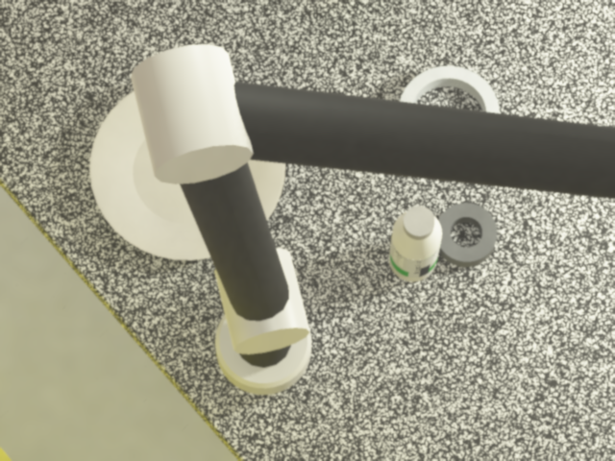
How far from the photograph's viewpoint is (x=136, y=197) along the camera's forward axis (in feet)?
8.21

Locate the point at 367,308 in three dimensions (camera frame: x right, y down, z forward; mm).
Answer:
(60, 78, 2477)

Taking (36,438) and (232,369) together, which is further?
(36,438)

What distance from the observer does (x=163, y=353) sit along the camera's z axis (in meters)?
2.46

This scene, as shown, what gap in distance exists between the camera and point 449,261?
2489 mm

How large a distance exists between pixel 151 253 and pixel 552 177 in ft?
2.26

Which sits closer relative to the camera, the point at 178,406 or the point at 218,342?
the point at 218,342

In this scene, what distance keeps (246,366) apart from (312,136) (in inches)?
26.20

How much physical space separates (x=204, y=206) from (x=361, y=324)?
587mm

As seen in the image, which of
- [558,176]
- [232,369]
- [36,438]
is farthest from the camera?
[36,438]

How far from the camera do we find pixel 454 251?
247.5 cm

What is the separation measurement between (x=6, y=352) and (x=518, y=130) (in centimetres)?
144.1

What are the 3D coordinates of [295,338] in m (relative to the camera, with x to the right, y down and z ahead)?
(-0.011, 0.099, 2.297)

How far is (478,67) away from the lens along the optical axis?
2553mm

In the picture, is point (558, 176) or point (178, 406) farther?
point (178, 406)

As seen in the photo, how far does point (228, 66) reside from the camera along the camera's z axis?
5.836ft

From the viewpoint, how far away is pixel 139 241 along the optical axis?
2477 millimetres

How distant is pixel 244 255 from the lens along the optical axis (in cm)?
204.9

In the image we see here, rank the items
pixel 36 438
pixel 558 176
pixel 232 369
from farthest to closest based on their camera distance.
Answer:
pixel 36 438 > pixel 232 369 > pixel 558 176

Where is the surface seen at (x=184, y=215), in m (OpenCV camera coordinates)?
(-0.124, -0.015, 2.500)

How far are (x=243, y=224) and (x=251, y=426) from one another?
1.663 feet

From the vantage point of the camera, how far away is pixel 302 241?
249.7 centimetres

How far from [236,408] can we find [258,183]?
0.23 metres
